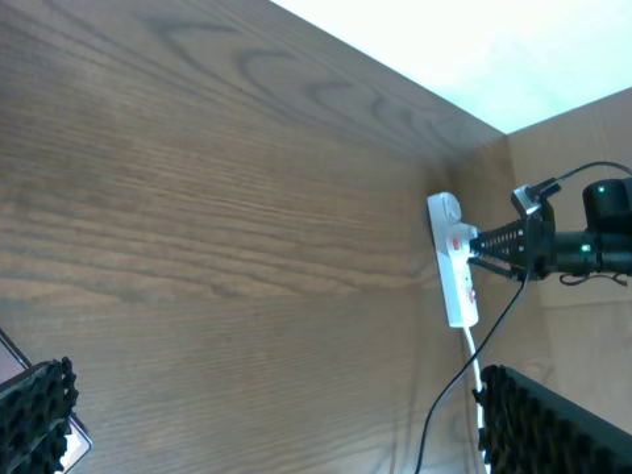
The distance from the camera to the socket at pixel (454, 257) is 66 centimetres.
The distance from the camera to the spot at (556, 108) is 95 centimetres.
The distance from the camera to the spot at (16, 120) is 28 centimetres.
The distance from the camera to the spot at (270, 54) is 49 centimetres.
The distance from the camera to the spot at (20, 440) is 7 centimetres.
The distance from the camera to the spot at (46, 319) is 27 centimetres.
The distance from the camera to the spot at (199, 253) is 37 centimetres.
